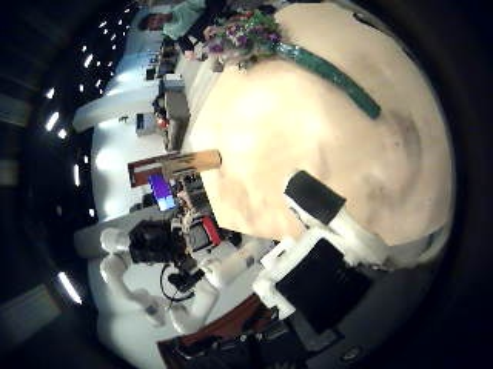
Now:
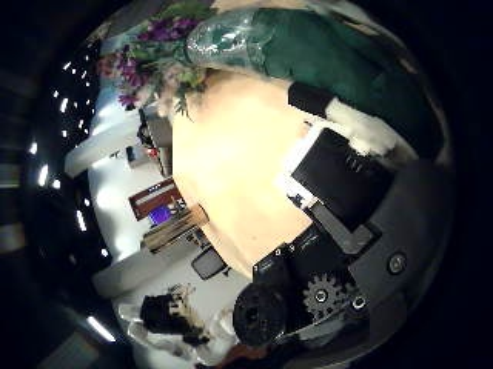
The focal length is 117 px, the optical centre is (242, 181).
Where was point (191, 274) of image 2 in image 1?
hidden
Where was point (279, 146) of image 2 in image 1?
[297, 90]
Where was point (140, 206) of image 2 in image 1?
[138, 174]
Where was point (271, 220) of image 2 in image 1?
[286, 135]
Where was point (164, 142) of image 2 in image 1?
[175, 115]
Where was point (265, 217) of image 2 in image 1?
[282, 134]
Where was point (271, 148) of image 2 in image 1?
[293, 91]
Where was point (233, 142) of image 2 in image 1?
[271, 89]
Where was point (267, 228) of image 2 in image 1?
[281, 144]
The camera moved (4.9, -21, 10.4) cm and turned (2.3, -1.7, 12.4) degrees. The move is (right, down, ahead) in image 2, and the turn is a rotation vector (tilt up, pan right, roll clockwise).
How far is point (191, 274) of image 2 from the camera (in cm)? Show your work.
In image 1: hidden, so can't triangulate
Depth by eye: about 182.1 cm
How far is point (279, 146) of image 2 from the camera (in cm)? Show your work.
In image 1: (297, 90)
Lens distortion: too large to triangulate
Depth by eye: about 13.6 cm
